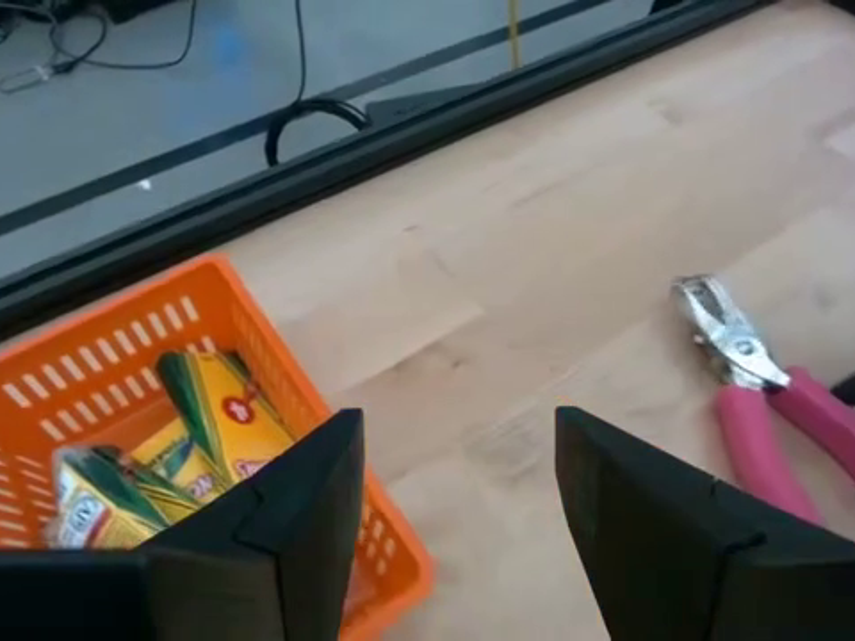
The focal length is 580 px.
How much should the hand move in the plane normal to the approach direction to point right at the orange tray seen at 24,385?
Left: 15.3 cm and down: 3.9 cm.

